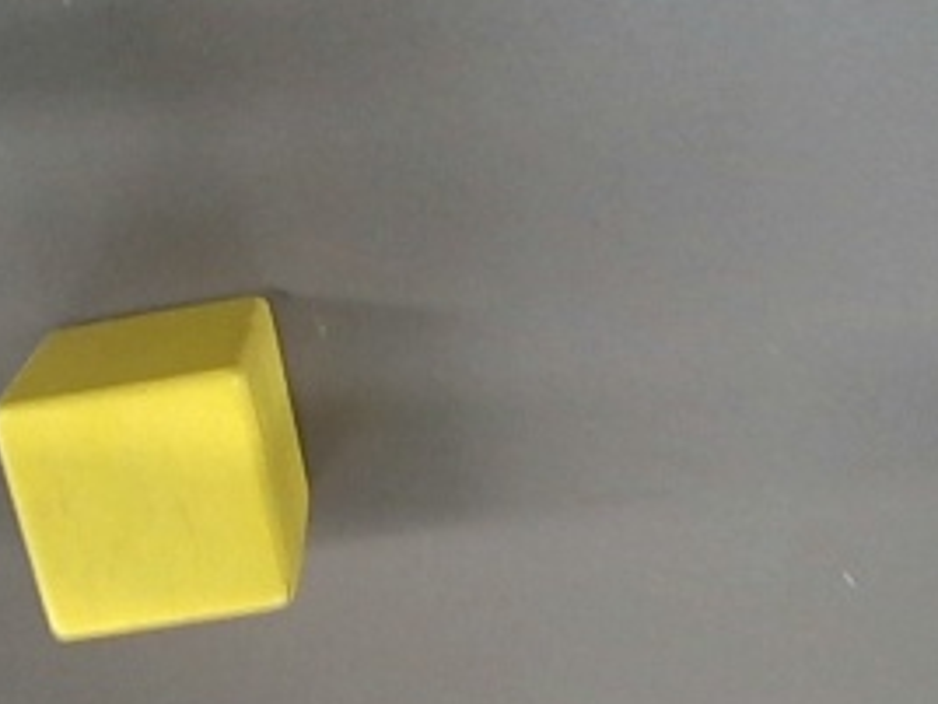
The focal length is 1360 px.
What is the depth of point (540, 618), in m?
0.310
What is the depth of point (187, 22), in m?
0.274
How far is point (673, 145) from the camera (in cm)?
27.5
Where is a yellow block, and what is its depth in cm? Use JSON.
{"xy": [148, 439], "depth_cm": 25.4}
